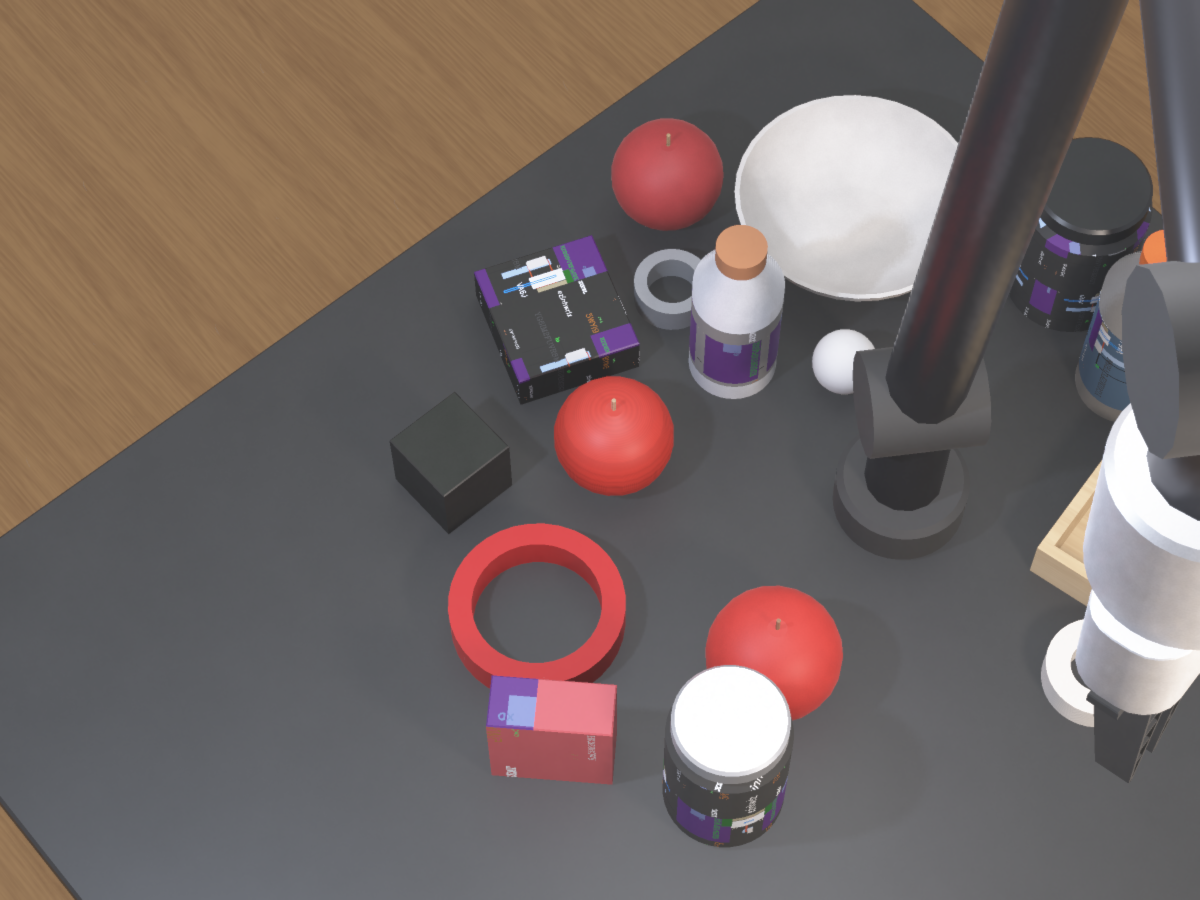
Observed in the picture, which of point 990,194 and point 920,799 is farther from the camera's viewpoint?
point 920,799

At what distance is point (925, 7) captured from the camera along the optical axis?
8.337 ft

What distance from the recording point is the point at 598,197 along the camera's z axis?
162.4 cm

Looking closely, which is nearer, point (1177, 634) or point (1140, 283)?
point (1140, 283)

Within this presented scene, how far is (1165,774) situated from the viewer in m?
1.435

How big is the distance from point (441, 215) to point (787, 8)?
78.4 cm

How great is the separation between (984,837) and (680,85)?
0.547 metres

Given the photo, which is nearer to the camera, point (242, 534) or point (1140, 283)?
point (1140, 283)

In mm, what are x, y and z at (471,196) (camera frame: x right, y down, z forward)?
(-124, -245, 2435)

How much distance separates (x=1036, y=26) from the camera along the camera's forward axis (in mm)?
983

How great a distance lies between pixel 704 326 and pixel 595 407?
0.083 m

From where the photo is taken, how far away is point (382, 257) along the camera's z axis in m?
2.402

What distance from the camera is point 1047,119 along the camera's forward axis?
104.6 cm

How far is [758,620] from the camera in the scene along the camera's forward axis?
1404 millimetres

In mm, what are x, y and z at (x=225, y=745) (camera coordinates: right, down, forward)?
(-215, 170, 1446)

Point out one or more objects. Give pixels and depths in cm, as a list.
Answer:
- block (451, 462): 147.5 cm
- jar (727, 756): 132.3 cm

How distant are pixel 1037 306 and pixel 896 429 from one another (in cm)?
22.2

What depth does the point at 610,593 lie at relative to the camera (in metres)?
1.464
